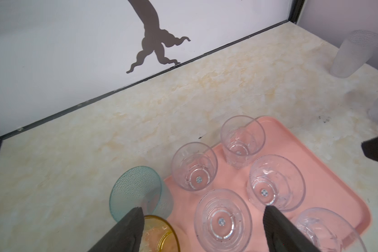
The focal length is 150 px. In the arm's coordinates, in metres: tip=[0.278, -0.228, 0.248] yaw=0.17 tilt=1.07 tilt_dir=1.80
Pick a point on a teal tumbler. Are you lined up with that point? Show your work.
Teal tumbler: pixel (139, 190)
Spot straight below the gripper: (214, 232)
Offset right in the image ≈ -0.119 m
Offset up in the image ≈ 0.055 m
Image right, in the arm's axes = (cos(yaw), sin(yaw)) = (cos(0.17), sin(0.17)) = (0.986, 0.169)
Image up, in the arm's axes = (-sin(yaw), cos(yaw)) = (-0.169, 0.986)
Move = offset right × image right + offset up × image up = -0.119 × (0.986, 0.169) + 0.055 × (-0.169, 0.986) = (-0.127, 0.034) m
Goal = tip + move = (0.278, -0.228) + (-0.127, 0.034) = (0.151, -0.194) m
Distance to move = √((-0.127)² + 0.034²) = 0.131 m
Lined up (within 0.02 m)? 0.131 ≥ 0.02, so no
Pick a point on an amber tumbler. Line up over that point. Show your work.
Amber tumbler: pixel (162, 240)
Spot straight below the gripper: (214, 232)
Offset right in the image ≈ -0.098 m
Offset up in the image ≈ -0.010 m
Image right, in the arm's axes = (cos(yaw), sin(yaw)) = (cos(0.17), sin(0.17)) = (0.986, 0.169)
Image up, in the arm's axes = (-sin(yaw), cos(yaw)) = (-0.169, 0.986)
Move = offset right × image right + offset up × image up = -0.098 × (0.986, 0.169) + (-0.010) × (-0.169, 0.986) = (-0.095, -0.026) m
Goal = tip + move = (0.278, -0.228) + (-0.095, -0.026) = (0.183, -0.254) m
Distance to move = √((-0.095)² + (-0.026)²) = 0.098 m
Lined up already (within 0.02 m)? 0.098 ≥ 0.02, so no
